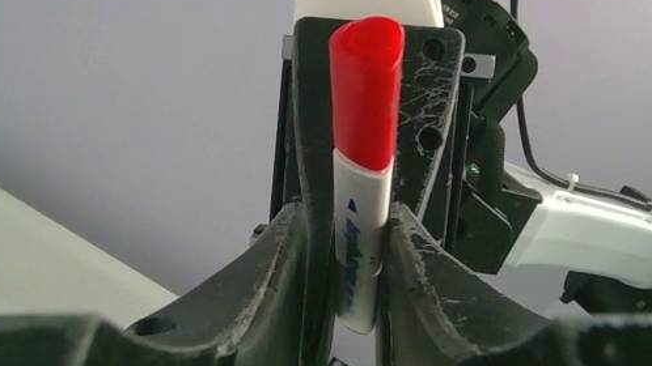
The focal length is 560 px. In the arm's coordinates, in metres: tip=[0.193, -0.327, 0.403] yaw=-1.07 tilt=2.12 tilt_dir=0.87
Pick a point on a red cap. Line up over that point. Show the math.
Red cap: pixel (367, 42)
Going straight down, the gripper lands at: (328, 246)
Offset right in the picture: about -0.021 m (measured in the arm's xy plane; from this camera angle, the point appears right of the landing spot)
Offset up in the picture: about -0.047 m (measured in the arm's xy plane; from this camera angle, the point appears above the landing spot)
Picture right, in the arm's axes = (cos(yaw), sin(yaw)) = (cos(-1.07), sin(-1.07)) = (0.480, -0.877)
Picture up, in the arm's axes = (-sin(yaw), cos(yaw)) = (0.877, 0.480)
Move = offset right * picture right + offset up * picture up = -0.021 * (0.480, -0.877) + (-0.047) * (0.877, 0.480) = (-0.051, -0.004) m
Goal = tip + move = (0.193, -0.327) + (-0.051, -0.004) = (0.142, -0.331) m
Distance to move = sqrt((-0.051)^2 + (-0.004)^2) = 0.051 m
Lined up before the move (within 0.02 m)? 0.051 >= 0.02, so no
